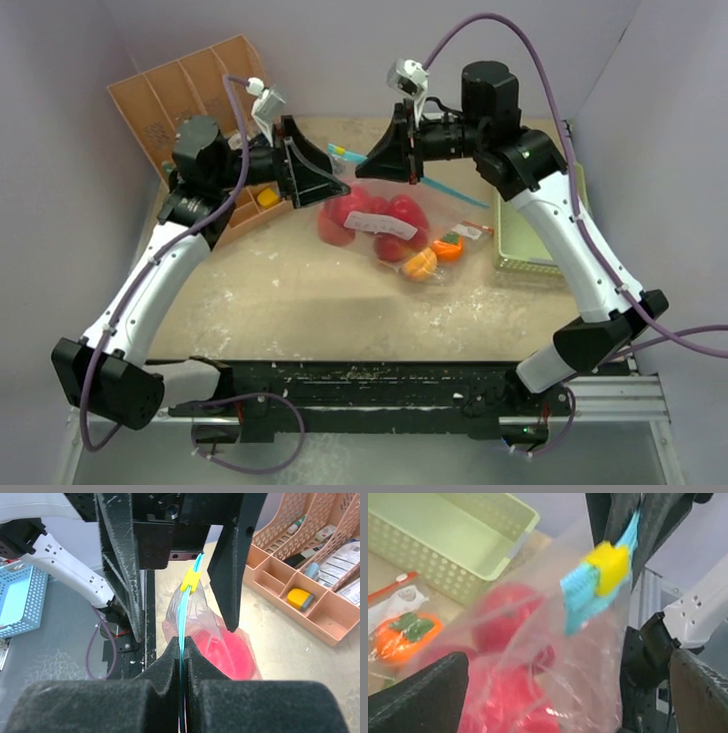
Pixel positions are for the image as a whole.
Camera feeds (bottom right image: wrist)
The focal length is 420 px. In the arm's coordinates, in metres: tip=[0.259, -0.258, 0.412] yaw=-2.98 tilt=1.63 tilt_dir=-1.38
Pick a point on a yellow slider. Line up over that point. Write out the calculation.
Yellow slider: pixel (610, 566)
Where the gripper would land: (568, 658)
Offset right in the picture ~ -0.006 m (as if seen from straight overhead; perspective puts the point's pixel right of the landing spot)
Offset up in the picture ~ 0.003 m
Picture right, in the arm's axes = (cos(yaw), sin(yaw)) = (cos(-2.98), sin(-2.98)) = (-0.987, -0.161)
Picture up, in the arm's axes = (-sin(yaw), cos(yaw)) = (0.161, -0.987)
Move = offset right * picture right + offset up * picture up = -0.006 * (-0.987, -0.161) + 0.003 * (0.161, -0.987) = (0.006, -0.002) m
New position = tip + move = (0.259, -0.258) + (0.006, -0.002) = (0.265, -0.260) m
Length of the move = sqrt(0.006**2 + (-0.002)**2) = 0.006 m
Already lined up (within 0.02 m)? 0.006 < 0.02, so yes
